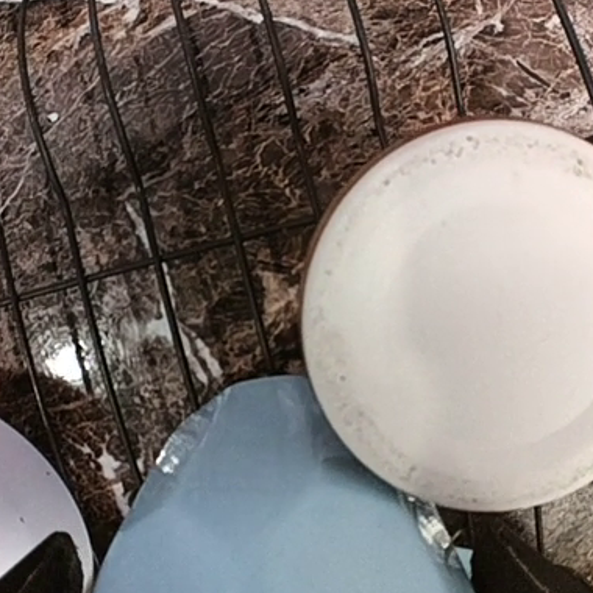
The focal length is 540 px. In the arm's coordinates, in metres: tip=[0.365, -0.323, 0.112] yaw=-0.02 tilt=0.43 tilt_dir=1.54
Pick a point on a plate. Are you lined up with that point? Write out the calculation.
Plate: pixel (492, 323)
Going straight down, the gripper lands at: (274, 432)
Error right in the image ≈ 0.033 m
Error up in the image ≈ 0.047 m
Image right, in the arm's axes = (cos(yaw), sin(yaw)) = (cos(-0.02), sin(-0.02)) = (1.000, -0.020)
Image up, in the arm's axes = (-sin(yaw), cos(yaw)) = (0.020, 1.000)
Move = error right * image right + error up * image up = 0.033 * (1.000, -0.020) + 0.047 * (0.020, 1.000) = (0.034, 0.046) m
Goal = tip + move = (0.365, -0.323) + (0.034, 0.046) = (0.399, -0.277) m
Length of the move = sqrt(0.034^2 + 0.046^2) = 0.057 m
Lined up (within 0.02 m)? 0.057 >= 0.02, so no
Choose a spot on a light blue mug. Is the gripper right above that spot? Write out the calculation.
Light blue mug: pixel (259, 540)
Going straight down, the gripper lands at: (274, 432)
Error right in the image ≈ -0.003 m
Error up in the image ≈ 0.015 m, after correcting for the viewing angle (in raw pixels, the point is below the landing spot)
Image right, in the arm's axes = (cos(yaw), sin(yaw)) = (cos(-0.02), sin(-0.02)) = (1.000, -0.020)
Image up, in the arm's axes = (-sin(yaw), cos(yaw)) = (0.020, 1.000)
Move = error right * image right + error up * image up = -0.003 * (1.000, -0.020) + 0.015 * (0.020, 1.000) = (-0.003, 0.015) m
Goal = tip + move = (0.365, -0.323) + (-0.003, 0.015) = (0.362, -0.308) m
Length of the move = sqrt((-0.003)^2 + 0.015^2) = 0.015 m
Lined up (within 0.02 m)? 0.015 < 0.02, so yes
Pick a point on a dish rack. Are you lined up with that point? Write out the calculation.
Dish rack: pixel (21, 166)
Going straight down, the gripper lands at: (274, 432)
Error right in the image ≈ -0.095 m
Error up in the image ≈ 0.100 m
Image right, in the arm's axes = (cos(yaw), sin(yaw)) = (cos(-0.02), sin(-0.02)) = (1.000, -0.020)
Image up, in the arm's axes = (-sin(yaw), cos(yaw)) = (0.020, 1.000)
Move = error right * image right + error up * image up = -0.095 * (1.000, -0.020) + 0.100 * (0.020, 1.000) = (-0.093, 0.102) m
Goal = tip + move = (0.365, -0.323) + (-0.093, 0.102) = (0.272, -0.221) m
Length of the move = sqrt((-0.093)^2 + 0.102^2) = 0.138 m
Lined up (within 0.02 m)? 0.138 >= 0.02, so no
